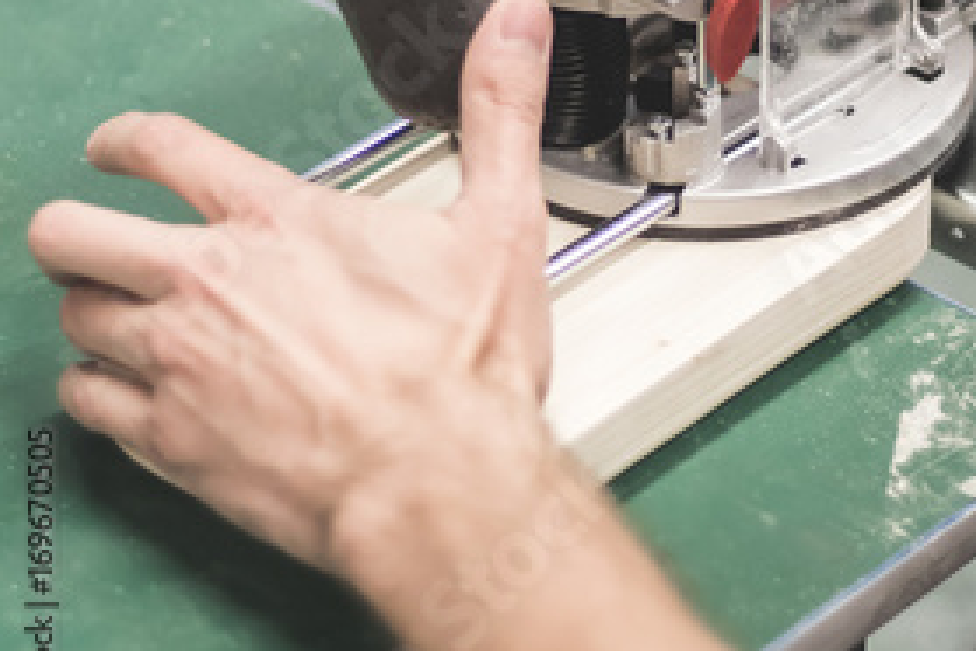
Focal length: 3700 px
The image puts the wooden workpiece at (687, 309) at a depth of 96.9 cm.
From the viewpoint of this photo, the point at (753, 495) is 94.8 cm away.
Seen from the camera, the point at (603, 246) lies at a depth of 97.3 cm.
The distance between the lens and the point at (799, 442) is 96.4 cm.
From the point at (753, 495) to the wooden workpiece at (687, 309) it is 5.3 cm.
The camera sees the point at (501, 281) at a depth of 87.7 cm.
